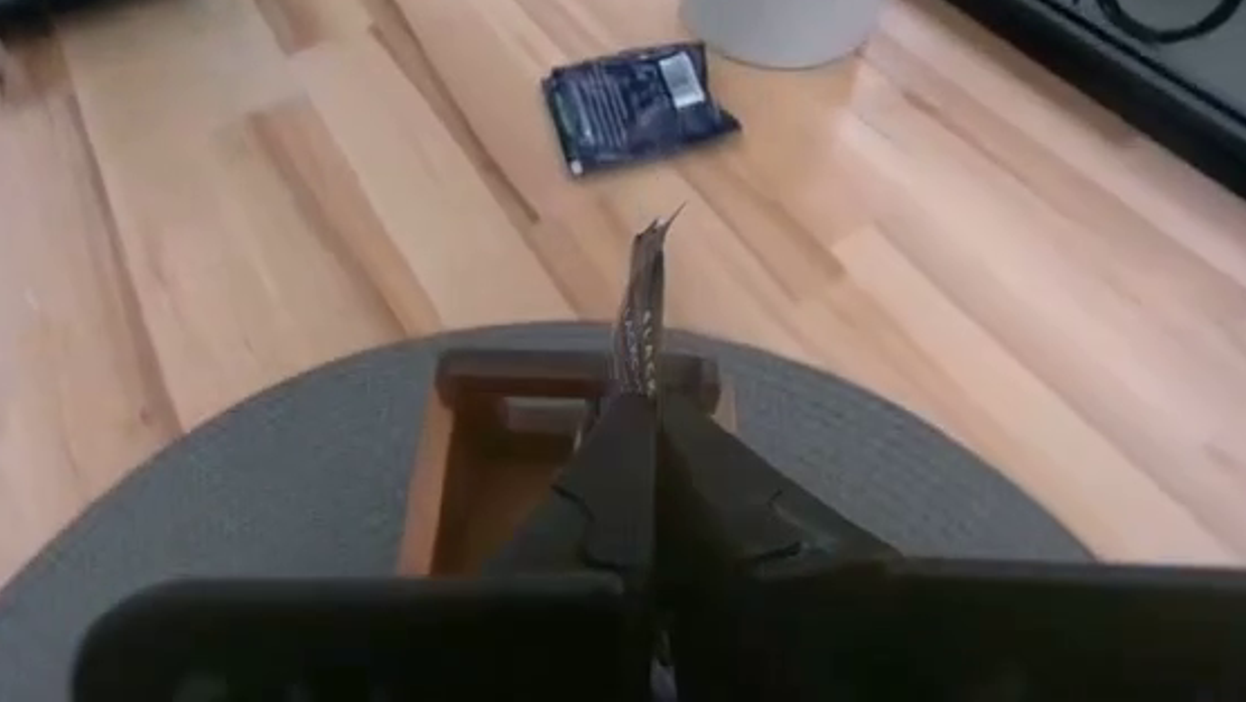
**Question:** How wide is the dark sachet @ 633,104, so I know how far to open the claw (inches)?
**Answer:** 2.6 in.

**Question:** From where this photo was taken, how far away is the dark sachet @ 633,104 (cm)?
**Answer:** 30.8 cm.

